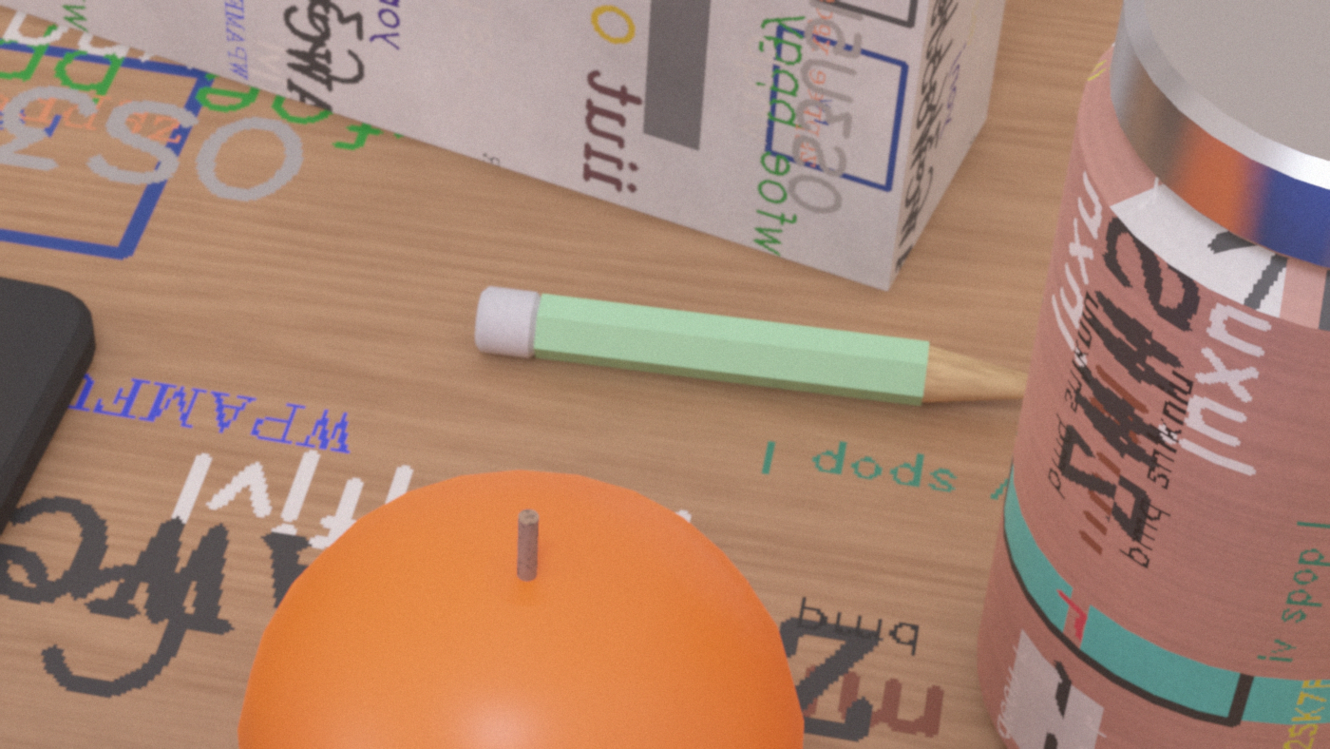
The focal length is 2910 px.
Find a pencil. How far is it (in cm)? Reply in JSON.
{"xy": [734, 350], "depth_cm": 46.8}
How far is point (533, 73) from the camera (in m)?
0.49
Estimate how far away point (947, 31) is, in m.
0.47
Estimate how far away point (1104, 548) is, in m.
0.38
